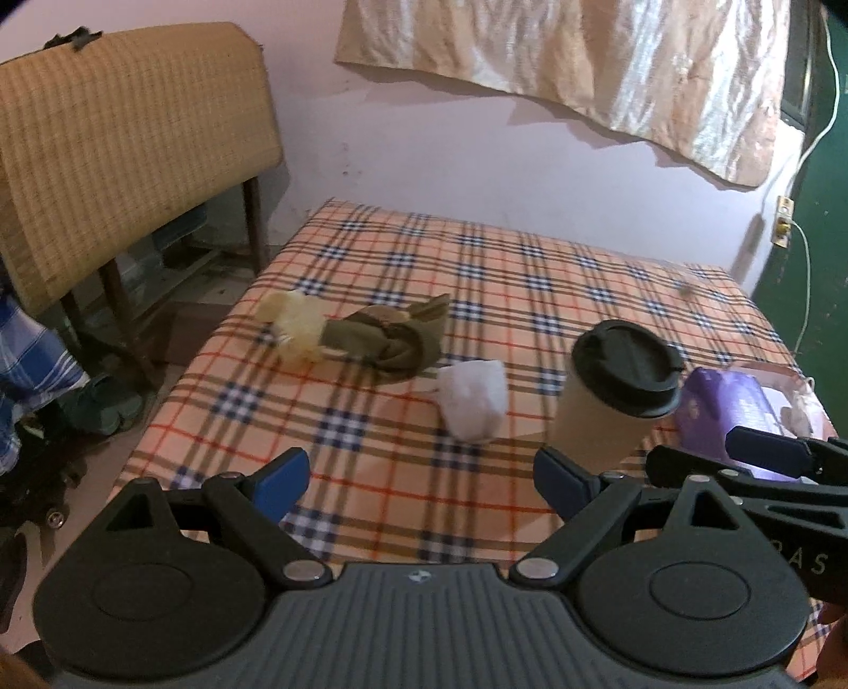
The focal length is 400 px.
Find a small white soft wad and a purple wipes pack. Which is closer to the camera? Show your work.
Small white soft wad: at (472, 400), depth ≈ 30.7 cm
Purple wipes pack: at (729, 411), depth ≈ 27.3 cm
Comparison: 27.3 < 30.7
Closer to the camera: purple wipes pack
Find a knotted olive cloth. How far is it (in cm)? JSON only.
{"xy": [390, 337], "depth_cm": 36.3}
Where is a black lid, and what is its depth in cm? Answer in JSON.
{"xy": [618, 392], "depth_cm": 22.6}
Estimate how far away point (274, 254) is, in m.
1.239
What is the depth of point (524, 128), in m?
0.891
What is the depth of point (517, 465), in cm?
31.6
